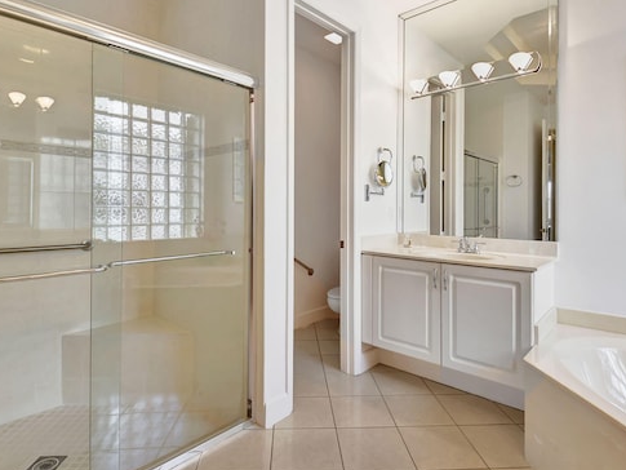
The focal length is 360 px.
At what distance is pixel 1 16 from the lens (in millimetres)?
1282

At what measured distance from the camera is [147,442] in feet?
5.54

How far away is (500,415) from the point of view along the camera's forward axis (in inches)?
80.1

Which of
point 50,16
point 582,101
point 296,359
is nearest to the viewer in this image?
point 50,16

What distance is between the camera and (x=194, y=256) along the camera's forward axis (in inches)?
80.3

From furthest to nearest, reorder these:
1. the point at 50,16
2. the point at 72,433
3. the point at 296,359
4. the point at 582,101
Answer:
the point at 296,359 > the point at 582,101 > the point at 72,433 > the point at 50,16

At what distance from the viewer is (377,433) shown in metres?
1.85

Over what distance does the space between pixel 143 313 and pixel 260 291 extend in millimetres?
686

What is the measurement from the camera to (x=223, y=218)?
6.69 feet

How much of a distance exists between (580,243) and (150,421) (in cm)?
255

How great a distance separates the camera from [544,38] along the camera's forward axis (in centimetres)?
219

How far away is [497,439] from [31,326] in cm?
255

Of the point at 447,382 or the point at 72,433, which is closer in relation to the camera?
the point at 72,433

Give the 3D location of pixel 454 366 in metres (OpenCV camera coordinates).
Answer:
(0.84, 0.78, 2.15)

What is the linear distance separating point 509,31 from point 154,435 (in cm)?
313

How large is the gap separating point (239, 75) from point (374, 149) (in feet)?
3.74

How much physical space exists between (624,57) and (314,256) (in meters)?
2.73

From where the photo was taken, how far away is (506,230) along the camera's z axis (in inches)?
94.1

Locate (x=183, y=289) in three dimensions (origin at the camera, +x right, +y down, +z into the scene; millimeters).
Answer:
(-744, 315, 2080)

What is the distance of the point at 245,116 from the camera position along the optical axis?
196cm

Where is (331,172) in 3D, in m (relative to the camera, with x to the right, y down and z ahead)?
(0.19, -0.68, 3.91)

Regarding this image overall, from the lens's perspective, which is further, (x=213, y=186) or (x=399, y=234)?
(x=399, y=234)
